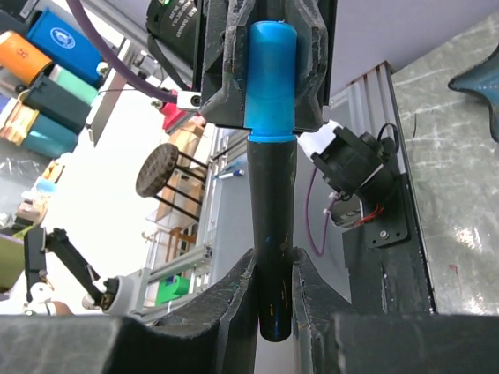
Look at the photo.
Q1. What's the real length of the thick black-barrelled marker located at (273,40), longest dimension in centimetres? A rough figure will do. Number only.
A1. 11

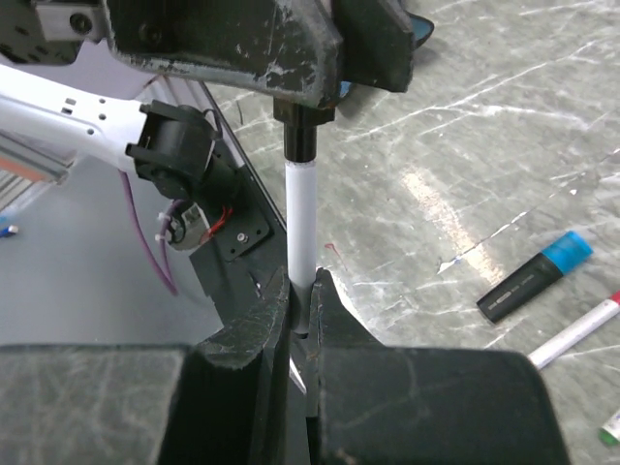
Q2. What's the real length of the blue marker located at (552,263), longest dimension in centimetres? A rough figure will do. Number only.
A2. 11

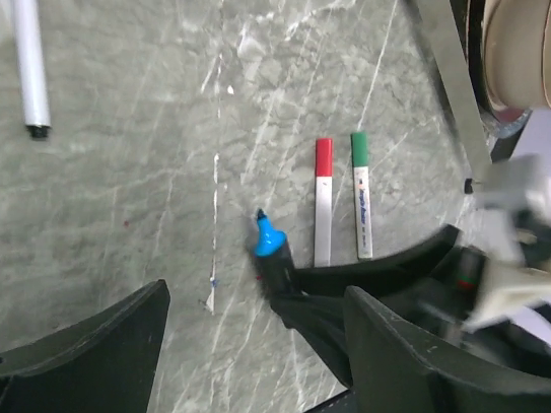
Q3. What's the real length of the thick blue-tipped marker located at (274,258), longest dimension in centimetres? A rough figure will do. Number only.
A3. 6

